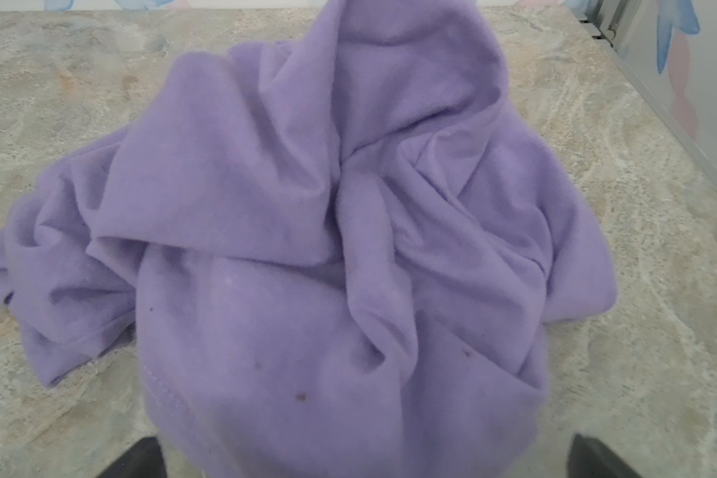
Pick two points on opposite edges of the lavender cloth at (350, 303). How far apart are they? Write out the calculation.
Real size ≈ 14.7 cm
Endpoints: (165, 80), (494, 476)
Size in pixels = √((494 - 165)² + (476 - 80)²) = 515 px
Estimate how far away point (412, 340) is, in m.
0.123
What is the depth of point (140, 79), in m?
0.301
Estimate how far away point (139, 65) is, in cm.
31.1
